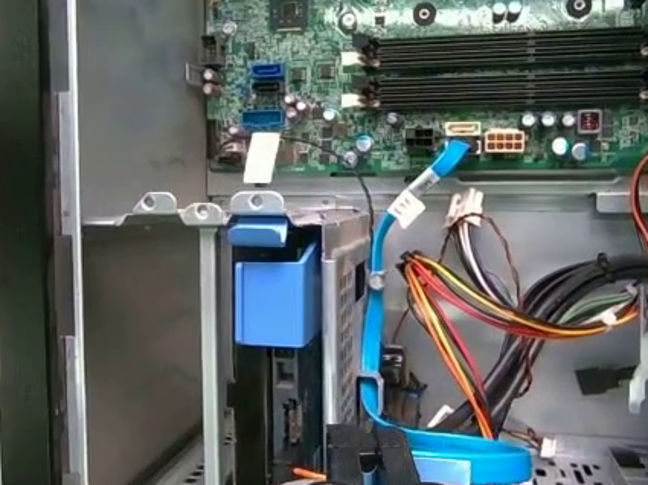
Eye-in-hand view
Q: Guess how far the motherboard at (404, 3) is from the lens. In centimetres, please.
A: 31.4 centimetres.
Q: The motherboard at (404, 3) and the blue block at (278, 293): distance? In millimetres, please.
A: 194 millimetres.
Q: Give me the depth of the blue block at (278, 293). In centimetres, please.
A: 18.7 centimetres.
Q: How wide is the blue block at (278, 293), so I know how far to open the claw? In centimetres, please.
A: 2.8 centimetres.
